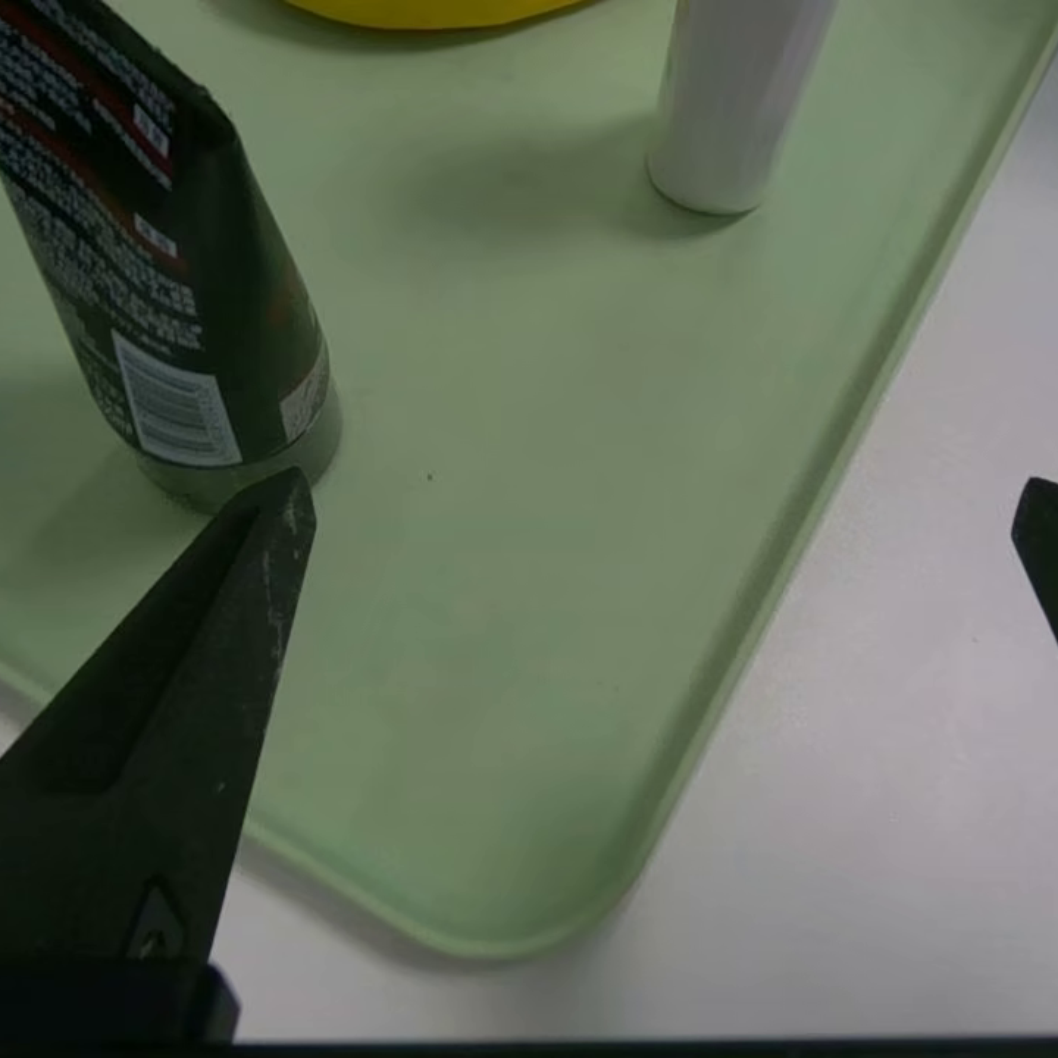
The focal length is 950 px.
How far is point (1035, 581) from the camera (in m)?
0.119
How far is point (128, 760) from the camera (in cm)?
7.6
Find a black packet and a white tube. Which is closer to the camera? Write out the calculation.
Black packet: at (147, 222), depth ≈ 13.4 cm
White tube: at (742, 53), depth ≈ 22.1 cm
Depths: 13.4 < 22.1
Closer to the camera: black packet
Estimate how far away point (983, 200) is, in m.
0.287
